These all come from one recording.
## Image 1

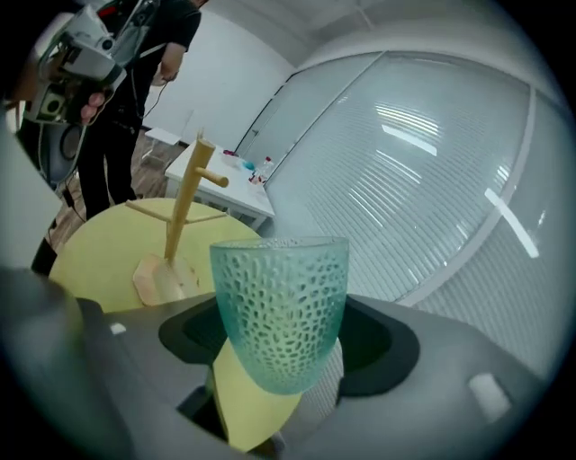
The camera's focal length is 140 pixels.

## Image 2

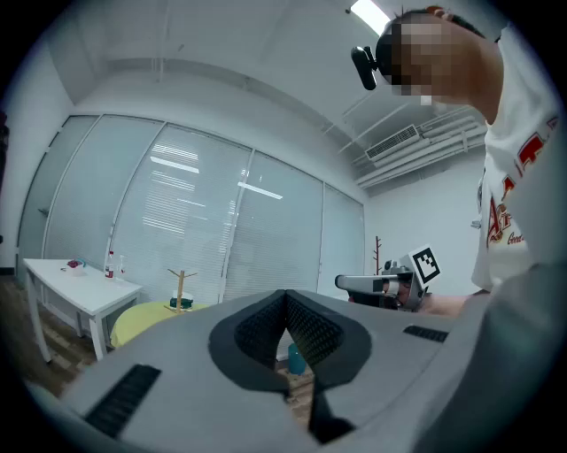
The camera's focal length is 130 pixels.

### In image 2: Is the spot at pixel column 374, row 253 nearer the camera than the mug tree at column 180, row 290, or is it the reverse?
mug tree at column 180, row 290

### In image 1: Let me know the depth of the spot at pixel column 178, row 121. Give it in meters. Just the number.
1.289

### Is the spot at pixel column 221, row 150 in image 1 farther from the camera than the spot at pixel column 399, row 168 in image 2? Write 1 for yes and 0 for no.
0

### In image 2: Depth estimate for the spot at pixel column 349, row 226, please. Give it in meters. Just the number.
2.019

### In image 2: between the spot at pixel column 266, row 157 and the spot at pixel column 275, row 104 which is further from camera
spot at pixel column 275, row 104

